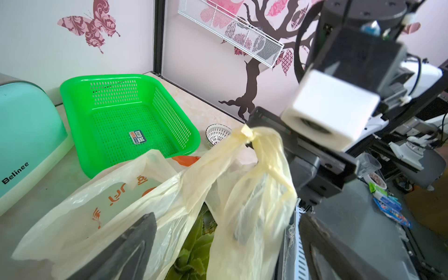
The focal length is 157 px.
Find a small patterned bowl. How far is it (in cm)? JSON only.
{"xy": [216, 133], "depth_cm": 59.2}
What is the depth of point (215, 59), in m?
0.728
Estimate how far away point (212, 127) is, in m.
0.581
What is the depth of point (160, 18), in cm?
70.7
